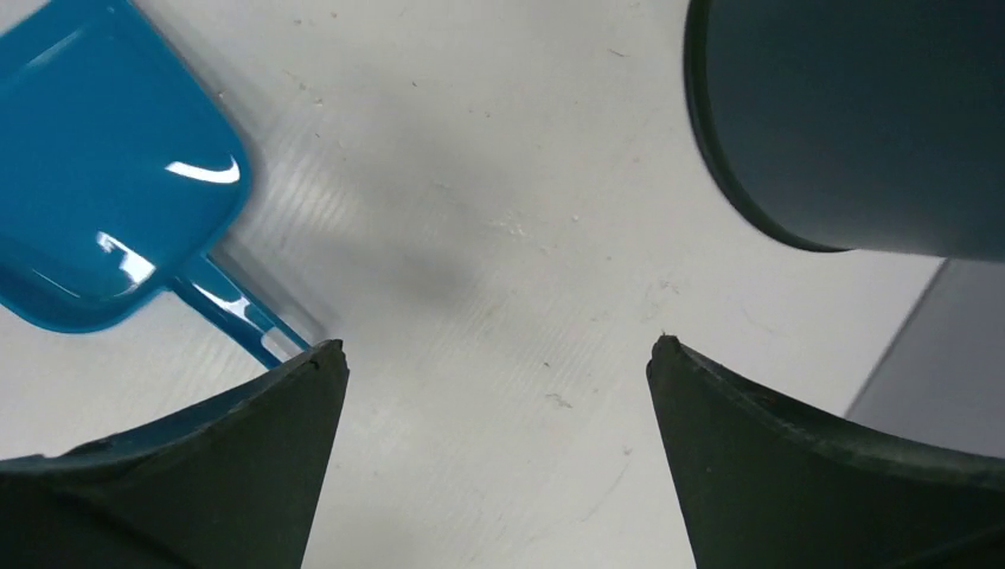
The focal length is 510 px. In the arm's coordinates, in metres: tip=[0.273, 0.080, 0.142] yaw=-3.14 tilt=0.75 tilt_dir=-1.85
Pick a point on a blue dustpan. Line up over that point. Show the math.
Blue dustpan: pixel (127, 186)
Going straight down, the gripper lands at: (436, 281)
Error right in the picture ≈ -0.137 m
Error up in the picture ≈ 0.048 m
Picture right, in the arm's axes = (cos(yaw), sin(yaw)) = (cos(-3.14), sin(-3.14)) = (-1.000, -0.002)
Picture up, in the arm's axes = (-sin(yaw), cos(yaw)) = (0.002, -1.000)
Move = error right × picture right + error up × picture up = -0.137 × (-1.000, -0.002) + 0.048 × (0.002, -1.000) = (0.137, -0.048) m
New position = tip + move = (0.273, 0.080) + (0.137, -0.048) = (0.410, 0.032) m
Length of the move = √(0.137² + (-0.048)²) = 0.145 m
Already lined up (within 0.02 m)? 0.145 ≥ 0.02, so no
